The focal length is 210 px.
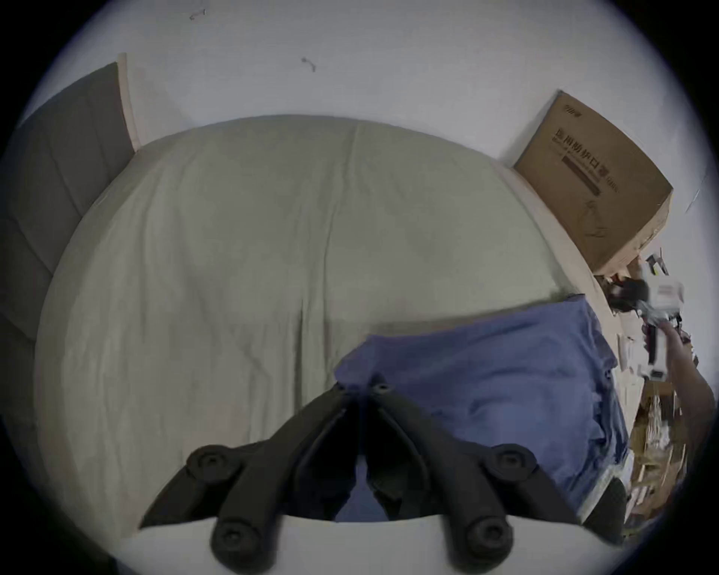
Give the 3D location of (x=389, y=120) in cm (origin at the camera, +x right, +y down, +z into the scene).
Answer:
(9.5, -53.7, 53.9)

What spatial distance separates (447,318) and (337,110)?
2.137ft

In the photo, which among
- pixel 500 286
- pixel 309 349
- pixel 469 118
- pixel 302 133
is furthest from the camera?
pixel 469 118

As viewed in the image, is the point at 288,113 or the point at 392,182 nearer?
the point at 392,182

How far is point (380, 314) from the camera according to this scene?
0.200 m

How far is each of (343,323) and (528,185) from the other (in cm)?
96.8

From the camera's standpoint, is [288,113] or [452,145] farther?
[452,145]

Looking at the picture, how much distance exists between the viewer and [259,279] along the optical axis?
0.193 m

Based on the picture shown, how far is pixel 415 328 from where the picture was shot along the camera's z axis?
0.654 feet

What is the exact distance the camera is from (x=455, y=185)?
38.4 cm

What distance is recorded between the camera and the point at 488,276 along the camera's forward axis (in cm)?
26.2

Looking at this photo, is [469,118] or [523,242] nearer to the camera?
[523,242]

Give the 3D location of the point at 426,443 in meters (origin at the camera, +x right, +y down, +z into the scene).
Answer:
(0.021, 0.050, 0.054)

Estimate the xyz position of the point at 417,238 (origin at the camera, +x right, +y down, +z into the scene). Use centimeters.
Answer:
(7.5, -6.5, 26.6)

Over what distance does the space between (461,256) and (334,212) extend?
0.586 ft

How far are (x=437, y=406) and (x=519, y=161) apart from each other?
1.085 meters

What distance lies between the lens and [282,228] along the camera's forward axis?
0.756 feet

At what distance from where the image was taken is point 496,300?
0.242 m

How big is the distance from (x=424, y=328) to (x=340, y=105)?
0.656 meters

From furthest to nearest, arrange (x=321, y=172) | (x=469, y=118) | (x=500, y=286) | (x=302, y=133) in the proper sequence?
(x=469, y=118), (x=302, y=133), (x=321, y=172), (x=500, y=286)

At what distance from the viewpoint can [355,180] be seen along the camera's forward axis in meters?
0.311

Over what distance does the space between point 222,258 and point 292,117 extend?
517 millimetres

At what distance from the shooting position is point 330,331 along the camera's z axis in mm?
182
